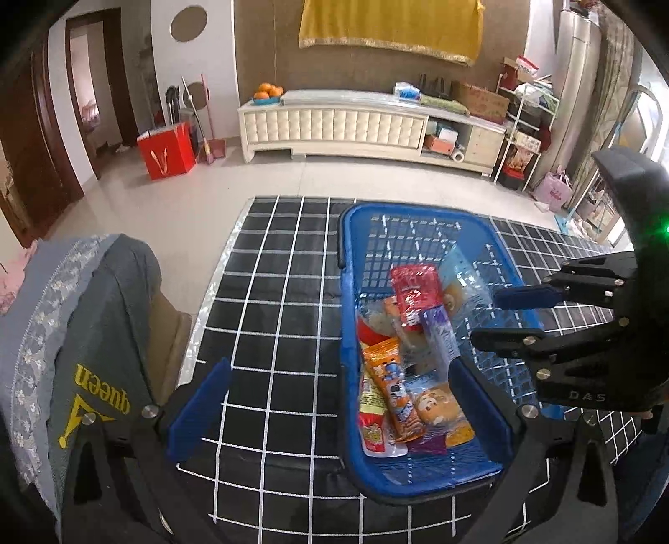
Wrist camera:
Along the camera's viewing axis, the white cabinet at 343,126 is 1323 millimeters out.
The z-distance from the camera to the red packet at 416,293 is 279 millimeters.
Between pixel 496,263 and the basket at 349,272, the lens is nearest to the basket at 349,272.
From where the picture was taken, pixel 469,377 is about 86 millimeters away.
